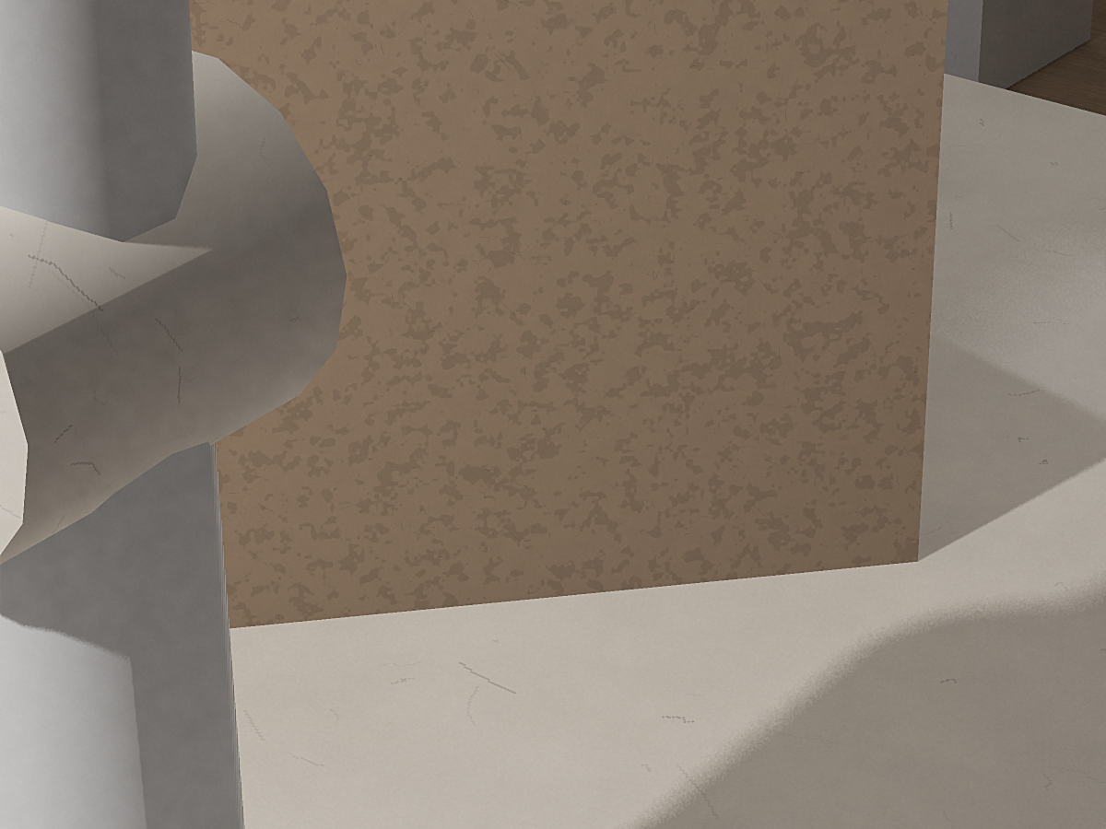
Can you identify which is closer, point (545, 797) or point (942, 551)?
point (545, 797)

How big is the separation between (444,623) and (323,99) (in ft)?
0.475

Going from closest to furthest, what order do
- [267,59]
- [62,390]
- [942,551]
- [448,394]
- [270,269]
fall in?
[62,390]
[270,269]
[267,59]
[448,394]
[942,551]

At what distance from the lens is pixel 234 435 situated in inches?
28.91

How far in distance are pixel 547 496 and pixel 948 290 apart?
219mm

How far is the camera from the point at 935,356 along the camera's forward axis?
0.888 m

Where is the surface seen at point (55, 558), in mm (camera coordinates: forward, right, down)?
(482, -80, 23)

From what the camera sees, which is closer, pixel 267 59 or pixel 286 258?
pixel 286 258

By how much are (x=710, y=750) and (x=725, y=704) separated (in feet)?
0.066

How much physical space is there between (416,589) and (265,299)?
0.290 meters

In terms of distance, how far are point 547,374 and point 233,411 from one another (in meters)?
0.257

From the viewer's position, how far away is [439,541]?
2.488 feet

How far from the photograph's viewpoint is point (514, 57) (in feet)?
2.295

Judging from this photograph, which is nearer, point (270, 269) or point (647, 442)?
point (270, 269)

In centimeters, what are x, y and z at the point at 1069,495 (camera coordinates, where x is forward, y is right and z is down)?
(81.5, 14.1, 2.2)

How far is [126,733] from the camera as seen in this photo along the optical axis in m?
0.501

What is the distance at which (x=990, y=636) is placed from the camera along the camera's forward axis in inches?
29.64

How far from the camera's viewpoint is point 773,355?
0.749 m

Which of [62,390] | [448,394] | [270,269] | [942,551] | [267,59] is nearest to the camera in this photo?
[62,390]

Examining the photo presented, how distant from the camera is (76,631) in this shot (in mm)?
489

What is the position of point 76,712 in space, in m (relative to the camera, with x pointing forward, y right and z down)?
(0.496, -0.079, 0.050)

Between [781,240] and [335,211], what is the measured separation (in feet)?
0.363

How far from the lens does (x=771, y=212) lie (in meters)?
0.730
